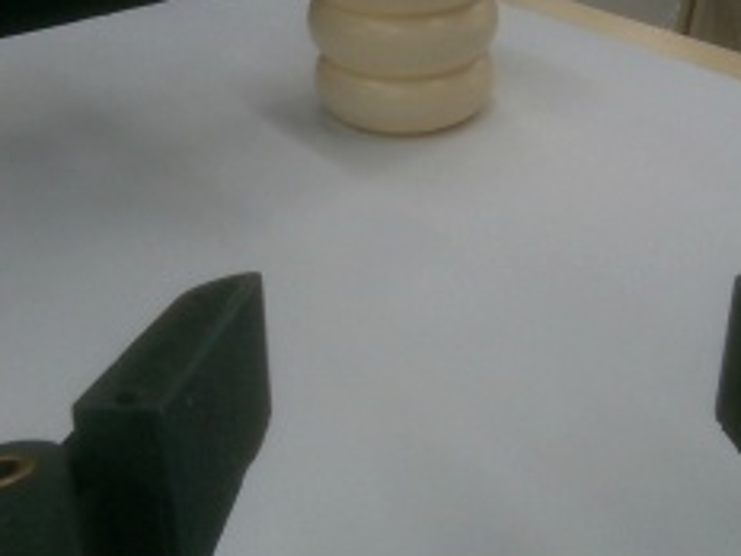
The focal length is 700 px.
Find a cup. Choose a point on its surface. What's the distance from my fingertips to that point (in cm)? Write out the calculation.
Where the fingertips would meet: pixel (485, 308), depth ≈ 11.2 cm
Cup: pixel (400, 4), depth ≈ 33.1 cm
Forward = object depth - fingertip depth = 33.1 - 11.2 = 21.9 cm
Right of the fingertips ≈ -2.3 cm
Down from the fingertips ≈ -13.2 cm
Straight-line distance = sqrt(forward^2 + right^2 + down^2) = sqrt(21.9^2 + (-2.3)^2 + (-13.2)^2) = 25.7 cm
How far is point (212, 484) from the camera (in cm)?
7.9
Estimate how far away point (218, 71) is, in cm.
44.6
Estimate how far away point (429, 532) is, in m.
0.200
